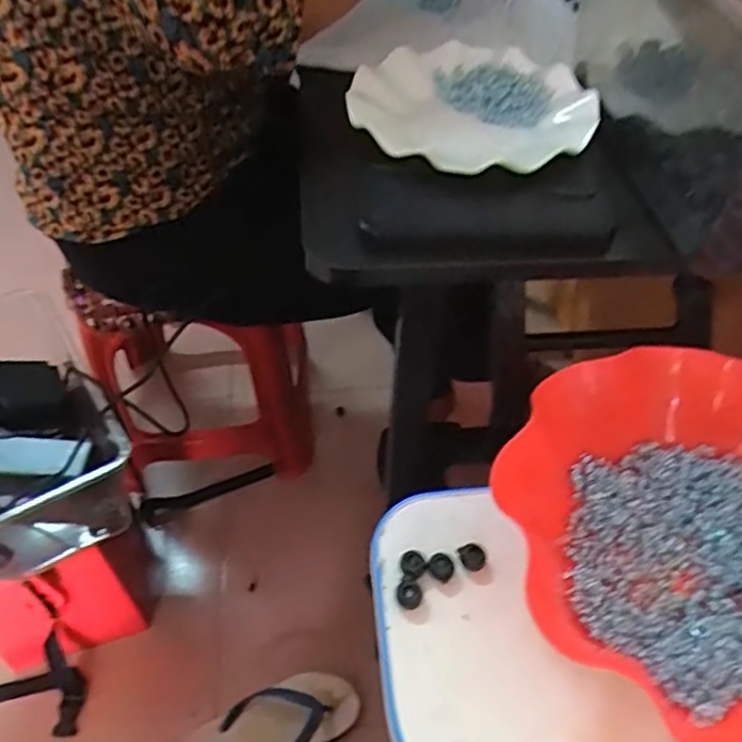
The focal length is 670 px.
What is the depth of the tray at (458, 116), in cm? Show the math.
Edge pixels: (345, 95), (599, 123)
Real size ~ 19.1 cm
Size in pixels = sqrt((599 - 345)**2 + (123 - 95)**2) = 256 px
Distance from the camera = focal length * real size / size in pixels = 670 * 19.1 / 256 = 50.0 cm
